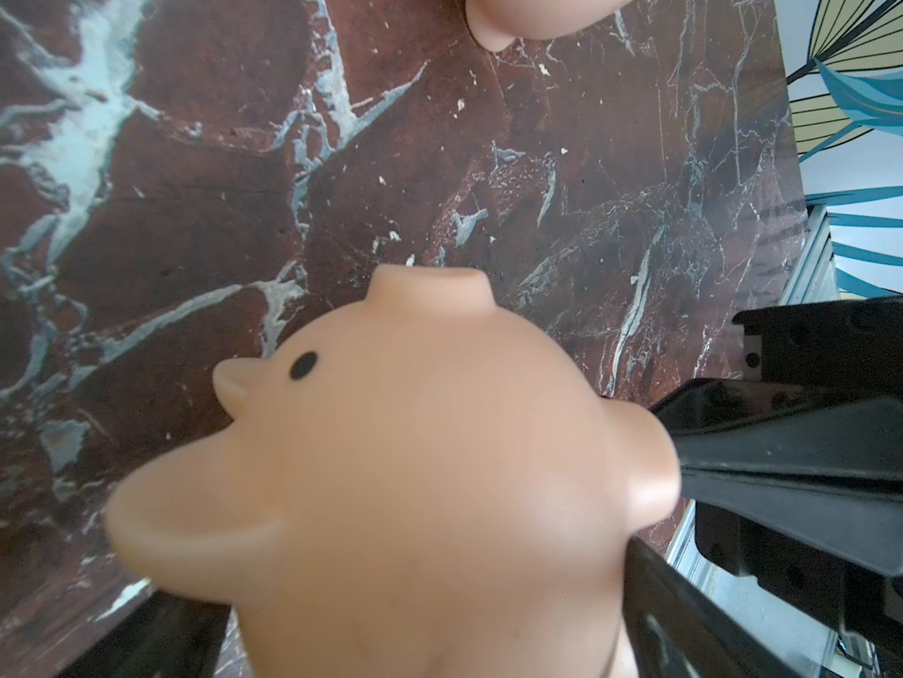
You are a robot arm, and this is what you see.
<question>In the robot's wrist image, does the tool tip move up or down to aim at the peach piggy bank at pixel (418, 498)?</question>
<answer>up</answer>
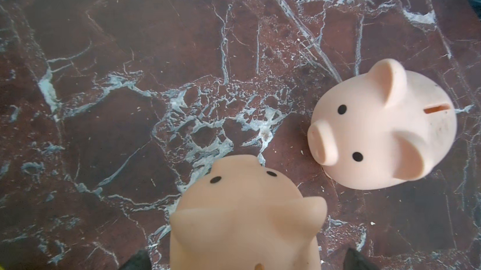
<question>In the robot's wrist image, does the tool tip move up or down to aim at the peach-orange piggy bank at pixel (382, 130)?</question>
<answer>up</answer>
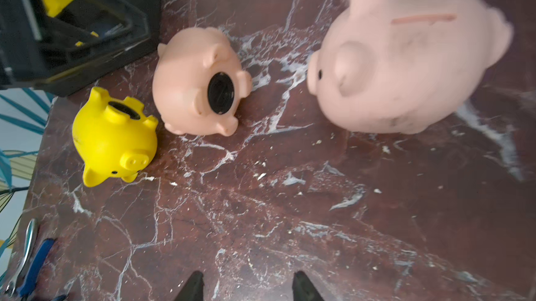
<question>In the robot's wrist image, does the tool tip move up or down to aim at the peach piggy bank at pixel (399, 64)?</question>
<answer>up</answer>
